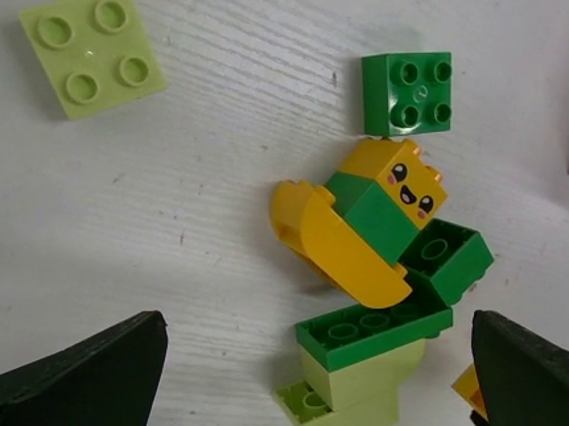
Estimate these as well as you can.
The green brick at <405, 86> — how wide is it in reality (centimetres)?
Probably around 4 centimetres.

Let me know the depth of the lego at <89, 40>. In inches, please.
6 inches from the camera.

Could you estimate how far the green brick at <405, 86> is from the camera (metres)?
It's roughly 0.20 metres from the lens.

